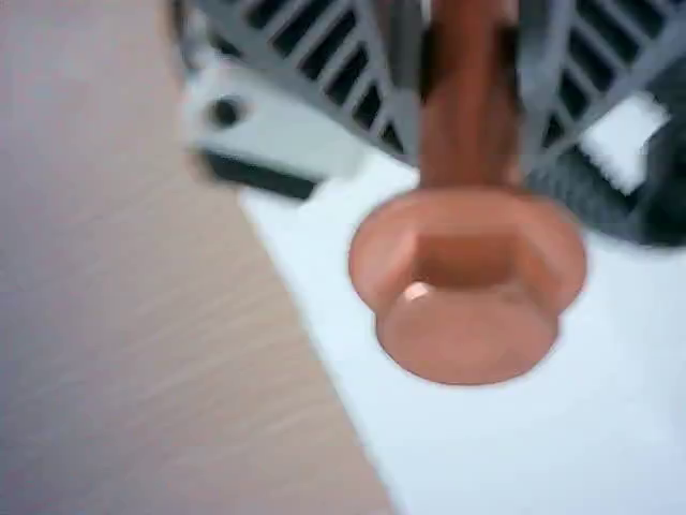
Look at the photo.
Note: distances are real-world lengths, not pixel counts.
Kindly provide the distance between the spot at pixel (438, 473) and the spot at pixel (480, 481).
3.7 cm

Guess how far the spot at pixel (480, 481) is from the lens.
38.5 cm

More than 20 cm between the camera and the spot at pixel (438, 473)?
yes

